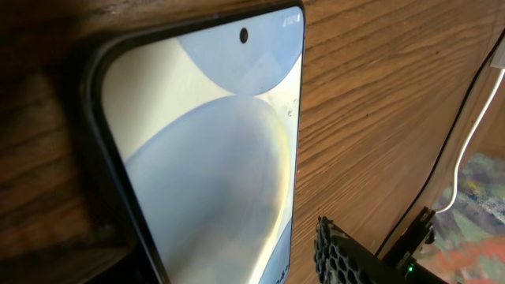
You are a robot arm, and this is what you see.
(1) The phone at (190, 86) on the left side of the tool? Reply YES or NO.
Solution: YES
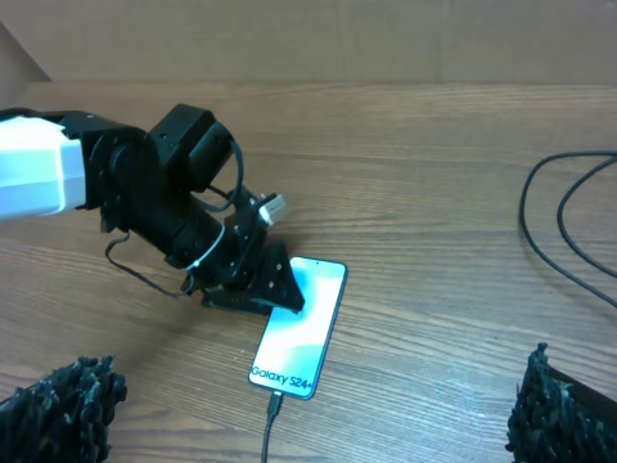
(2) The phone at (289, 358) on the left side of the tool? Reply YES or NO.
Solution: YES
